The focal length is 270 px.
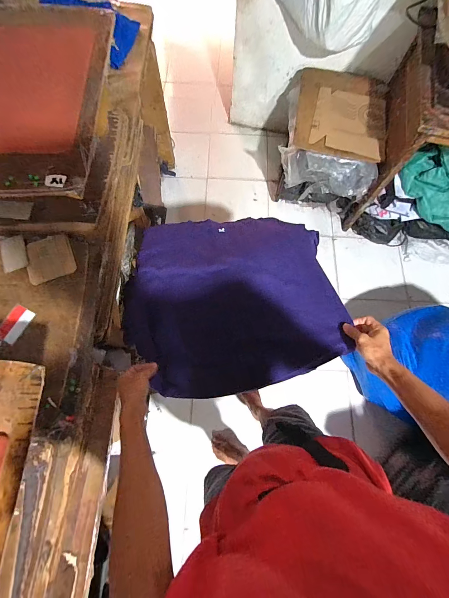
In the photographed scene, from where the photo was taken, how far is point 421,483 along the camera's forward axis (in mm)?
1097

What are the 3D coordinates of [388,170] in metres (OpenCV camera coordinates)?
(0.778, -0.608, 1.288)

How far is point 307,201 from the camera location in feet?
5.802

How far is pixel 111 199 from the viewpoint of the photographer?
750 mm

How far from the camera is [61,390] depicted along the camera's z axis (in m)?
0.588

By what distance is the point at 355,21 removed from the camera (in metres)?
1.230

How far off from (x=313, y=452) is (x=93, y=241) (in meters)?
0.714

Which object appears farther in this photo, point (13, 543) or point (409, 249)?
point (409, 249)

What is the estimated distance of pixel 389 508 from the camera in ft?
0.814

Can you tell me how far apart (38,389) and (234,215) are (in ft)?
5.087

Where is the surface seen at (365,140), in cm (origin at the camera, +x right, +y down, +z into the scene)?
(70.2, -79.3, 135.8)

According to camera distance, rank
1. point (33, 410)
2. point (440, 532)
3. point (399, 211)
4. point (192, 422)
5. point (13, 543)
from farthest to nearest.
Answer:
point (399, 211) → point (192, 422) → point (13, 543) → point (33, 410) → point (440, 532)

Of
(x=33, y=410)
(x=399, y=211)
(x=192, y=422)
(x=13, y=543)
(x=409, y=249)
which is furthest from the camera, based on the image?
(x=409, y=249)

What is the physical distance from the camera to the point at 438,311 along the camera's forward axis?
1040mm

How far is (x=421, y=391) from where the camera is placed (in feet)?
1.505

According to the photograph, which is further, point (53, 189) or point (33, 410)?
point (53, 189)

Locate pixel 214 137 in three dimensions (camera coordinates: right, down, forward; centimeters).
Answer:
(-7.4, -117.8, 198.0)

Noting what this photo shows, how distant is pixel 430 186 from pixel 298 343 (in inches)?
52.82

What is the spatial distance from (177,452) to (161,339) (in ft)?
2.947

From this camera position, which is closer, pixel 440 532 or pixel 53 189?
pixel 440 532

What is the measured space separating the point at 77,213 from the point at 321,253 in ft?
4.543

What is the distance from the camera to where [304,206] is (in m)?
1.789

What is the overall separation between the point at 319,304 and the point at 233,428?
3.144ft
